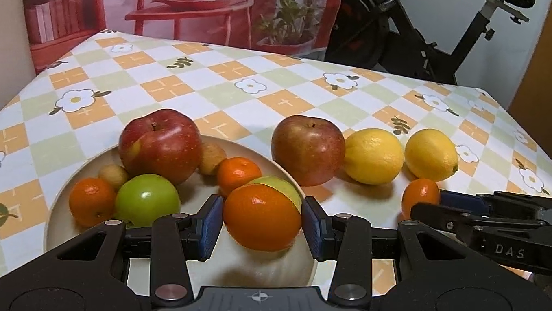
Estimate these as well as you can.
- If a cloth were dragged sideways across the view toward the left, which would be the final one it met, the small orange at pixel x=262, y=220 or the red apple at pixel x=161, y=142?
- The red apple.
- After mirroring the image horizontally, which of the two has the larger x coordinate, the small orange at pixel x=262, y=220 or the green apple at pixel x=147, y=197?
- The green apple.
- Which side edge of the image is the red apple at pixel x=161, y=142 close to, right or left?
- Left.
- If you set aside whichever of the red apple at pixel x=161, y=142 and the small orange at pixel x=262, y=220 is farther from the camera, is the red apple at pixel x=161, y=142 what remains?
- No.
